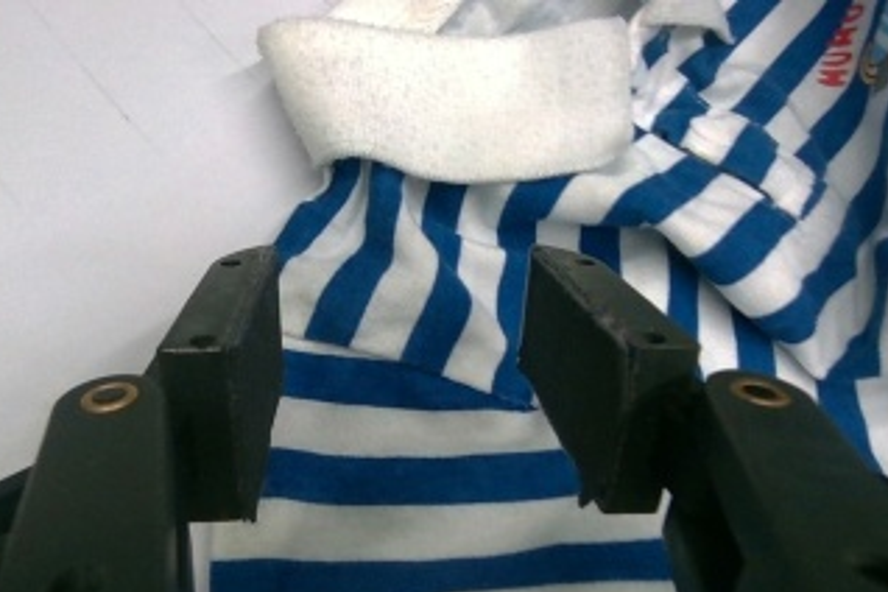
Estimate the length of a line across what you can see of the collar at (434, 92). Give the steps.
Physical size ≈ 8.1 cm
Endpoints: (277, 92), (629, 92)
Apparent size = 629 − 277 = 352 px
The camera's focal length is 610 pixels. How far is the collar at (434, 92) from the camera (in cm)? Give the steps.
Distance from the camera = focal length × physical size ÷ apparent size = 610 × 8.1 ÷ 352 = 14.0 cm
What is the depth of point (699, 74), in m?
0.155
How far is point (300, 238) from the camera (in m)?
0.131
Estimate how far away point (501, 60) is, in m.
0.138
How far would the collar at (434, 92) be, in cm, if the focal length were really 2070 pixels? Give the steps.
Distance from the camera = focal length × physical size ÷ apparent size = 2070 × 8.1 ÷ 352 = 47.6 cm
